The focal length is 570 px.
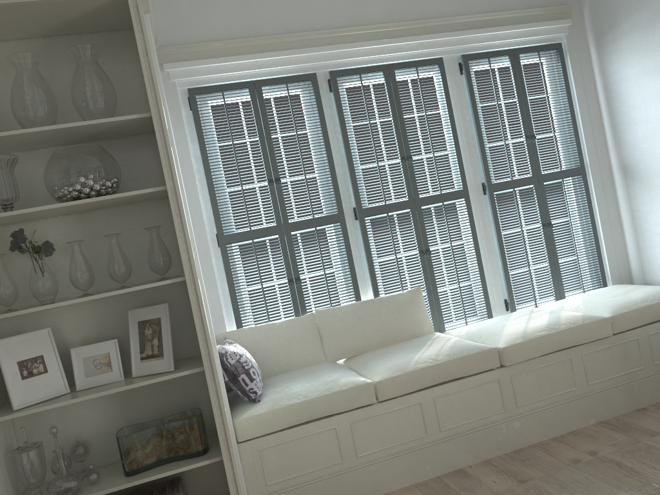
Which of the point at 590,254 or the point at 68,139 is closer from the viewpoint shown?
the point at 68,139

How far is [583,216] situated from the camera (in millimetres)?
4393

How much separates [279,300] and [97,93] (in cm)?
184

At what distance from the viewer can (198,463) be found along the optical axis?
8.25 feet

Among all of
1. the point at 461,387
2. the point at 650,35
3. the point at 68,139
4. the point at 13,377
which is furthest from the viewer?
the point at 650,35

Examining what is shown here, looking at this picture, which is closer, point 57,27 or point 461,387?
point 57,27

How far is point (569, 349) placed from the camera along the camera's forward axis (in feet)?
11.3

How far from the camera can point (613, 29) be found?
4186 millimetres

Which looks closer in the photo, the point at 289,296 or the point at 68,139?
the point at 68,139

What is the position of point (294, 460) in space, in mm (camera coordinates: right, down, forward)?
(-185, 1122, 3009)

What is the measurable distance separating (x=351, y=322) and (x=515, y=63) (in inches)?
90.9

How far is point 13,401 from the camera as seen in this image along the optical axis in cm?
238

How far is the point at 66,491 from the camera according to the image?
2.38 m

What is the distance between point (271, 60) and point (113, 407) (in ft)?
7.75

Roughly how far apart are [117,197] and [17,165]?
0.60 metres

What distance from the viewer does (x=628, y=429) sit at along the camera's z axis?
331cm

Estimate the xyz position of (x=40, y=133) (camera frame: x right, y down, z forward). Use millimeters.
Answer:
(-1224, -485, 2421)

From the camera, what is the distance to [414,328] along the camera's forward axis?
12.6 ft

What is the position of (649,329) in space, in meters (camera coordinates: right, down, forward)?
(2.02, 0.52, 3.61)

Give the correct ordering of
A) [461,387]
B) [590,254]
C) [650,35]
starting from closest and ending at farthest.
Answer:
1. [461,387]
2. [650,35]
3. [590,254]

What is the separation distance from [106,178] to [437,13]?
2.78m

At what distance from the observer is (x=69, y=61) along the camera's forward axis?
8.96 feet

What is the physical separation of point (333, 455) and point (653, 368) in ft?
6.98
